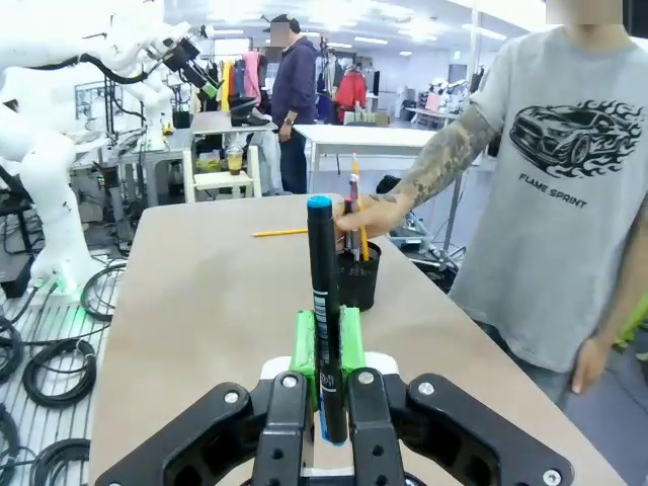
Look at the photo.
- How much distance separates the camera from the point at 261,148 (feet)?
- 11.6 ft.
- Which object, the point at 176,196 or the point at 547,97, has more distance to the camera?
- The point at 176,196.
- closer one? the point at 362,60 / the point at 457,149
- The point at 457,149.
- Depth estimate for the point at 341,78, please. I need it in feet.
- 18.8 ft.
